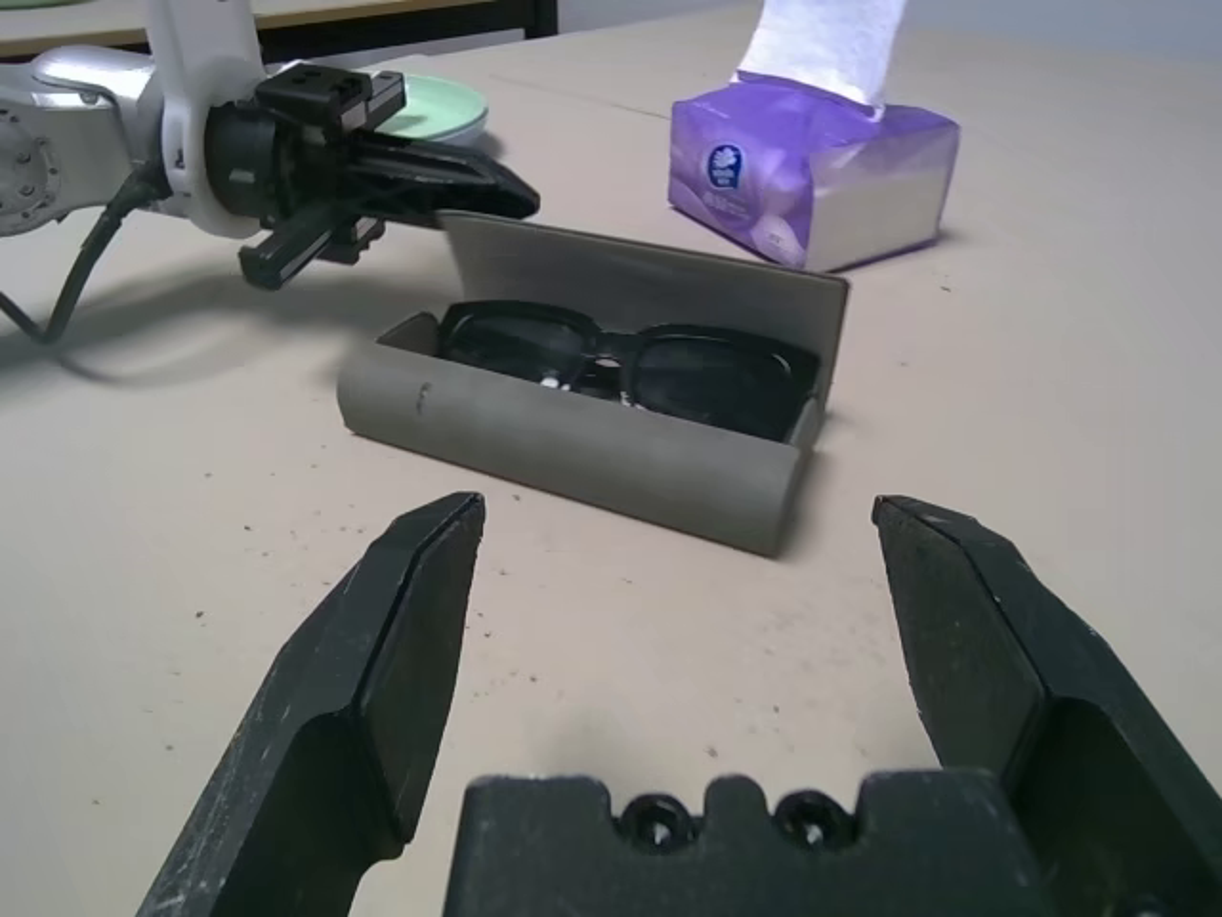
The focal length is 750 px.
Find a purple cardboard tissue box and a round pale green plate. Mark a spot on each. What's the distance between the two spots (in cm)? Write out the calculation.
Purple cardboard tissue box: at (816, 182), depth ≈ 33.8 cm
Round pale green plate: at (443, 109), depth ≈ 55.4 cm
Gap in the image plane ≈ 25.2 cm
Depth gap = 55.4 - 33.8 = 21.6 cm
Distance = sqrt(gap in the image plane^2 + depth gap^2) = sqrt(25.2^2 + 21.6^2) = 33.2 cm
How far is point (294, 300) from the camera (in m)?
0.335
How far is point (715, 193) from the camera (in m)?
0.390
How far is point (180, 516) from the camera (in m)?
0.219
